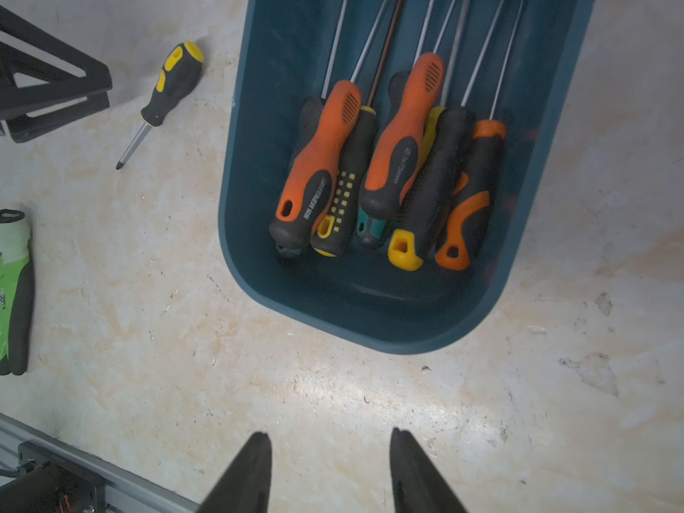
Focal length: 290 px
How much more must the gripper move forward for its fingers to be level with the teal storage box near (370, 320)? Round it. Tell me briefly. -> About 8 centimeters, forward only.
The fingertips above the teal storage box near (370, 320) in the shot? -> No.
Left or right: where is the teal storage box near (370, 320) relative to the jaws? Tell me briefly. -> right
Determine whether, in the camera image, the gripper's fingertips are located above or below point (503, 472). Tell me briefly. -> The gripper's fingertips appear above point (503, 472) in the camera image.
